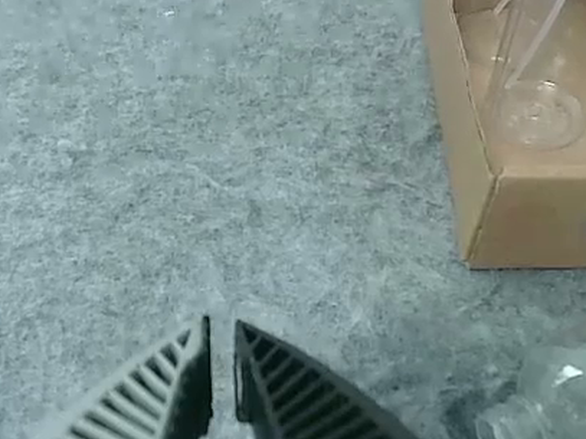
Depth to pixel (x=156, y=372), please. 112 mm
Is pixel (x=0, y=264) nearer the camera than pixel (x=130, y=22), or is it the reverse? pixel (x=0, y=264)
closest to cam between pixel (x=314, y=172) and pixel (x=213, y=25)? pixel (x=314, y=172)
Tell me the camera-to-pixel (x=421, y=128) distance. 286 mm
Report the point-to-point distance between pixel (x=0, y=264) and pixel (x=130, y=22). 152 mm
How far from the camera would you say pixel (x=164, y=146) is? 293 mm
